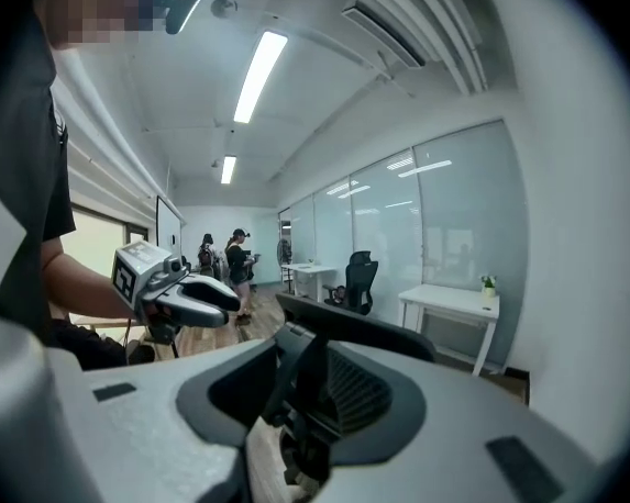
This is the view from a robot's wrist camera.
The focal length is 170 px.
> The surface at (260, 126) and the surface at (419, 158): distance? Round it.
253 centimetres
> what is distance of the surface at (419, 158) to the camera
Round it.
165 centimetres
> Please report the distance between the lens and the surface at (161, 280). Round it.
18 centimetres
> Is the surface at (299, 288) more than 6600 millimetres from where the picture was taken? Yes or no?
no
